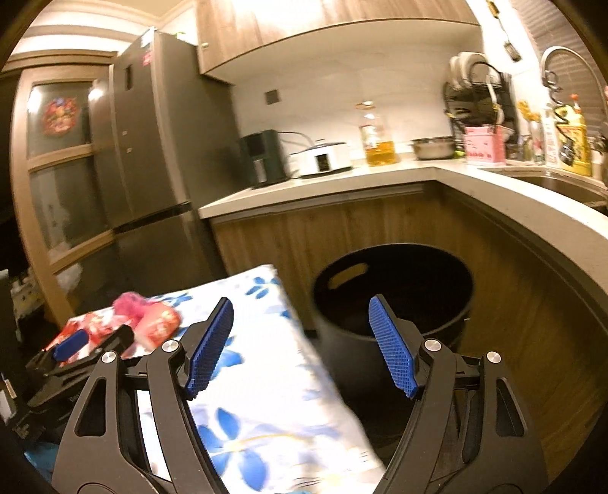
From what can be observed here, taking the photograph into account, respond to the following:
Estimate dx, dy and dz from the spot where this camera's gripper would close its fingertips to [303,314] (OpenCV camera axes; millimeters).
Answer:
(10, 307, 924)

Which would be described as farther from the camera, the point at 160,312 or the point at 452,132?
the point at 452,132

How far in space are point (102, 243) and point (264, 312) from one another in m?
1.31

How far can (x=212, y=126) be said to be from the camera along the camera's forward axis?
107.1 centimetres

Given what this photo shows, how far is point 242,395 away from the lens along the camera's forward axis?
22.8 centimetres

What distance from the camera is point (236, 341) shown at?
0.33 m

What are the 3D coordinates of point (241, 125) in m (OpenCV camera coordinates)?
(-0.387, -0.750, 1.326)

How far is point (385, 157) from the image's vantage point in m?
1.01

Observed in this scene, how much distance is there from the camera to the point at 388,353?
89mm

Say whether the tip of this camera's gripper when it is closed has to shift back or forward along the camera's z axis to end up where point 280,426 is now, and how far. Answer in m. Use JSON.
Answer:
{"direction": "forward", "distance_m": 0.055}

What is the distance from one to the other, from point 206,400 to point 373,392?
206 mm

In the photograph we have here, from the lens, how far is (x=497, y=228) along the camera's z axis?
34.3cm

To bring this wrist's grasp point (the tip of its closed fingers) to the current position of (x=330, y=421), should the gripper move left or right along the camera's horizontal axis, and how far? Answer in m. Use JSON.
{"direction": "right", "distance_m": 0.030}

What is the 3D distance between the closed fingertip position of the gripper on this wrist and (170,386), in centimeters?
8.7

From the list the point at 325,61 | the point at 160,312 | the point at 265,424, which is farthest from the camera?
the point at 325,61

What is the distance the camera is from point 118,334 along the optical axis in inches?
5.23

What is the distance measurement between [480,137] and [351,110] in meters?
0.80

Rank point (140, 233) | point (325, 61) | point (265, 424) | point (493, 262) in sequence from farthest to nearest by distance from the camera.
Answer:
point (325, 61) > point (140, 233) > point (493, 262) > point (265, 424)

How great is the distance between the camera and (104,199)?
0.99 metres

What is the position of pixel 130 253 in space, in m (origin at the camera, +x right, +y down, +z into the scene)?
(-0.982, 0.069, 1.065)

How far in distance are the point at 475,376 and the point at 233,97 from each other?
164.4 centimetres

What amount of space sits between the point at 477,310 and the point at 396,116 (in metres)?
1.10

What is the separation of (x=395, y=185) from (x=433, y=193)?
5.87 inches

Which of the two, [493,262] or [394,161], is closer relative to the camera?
[493,262]

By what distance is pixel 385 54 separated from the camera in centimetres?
95.3

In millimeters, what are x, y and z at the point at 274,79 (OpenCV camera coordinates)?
(-161, -997, 1167)

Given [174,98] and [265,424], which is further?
[174,98]
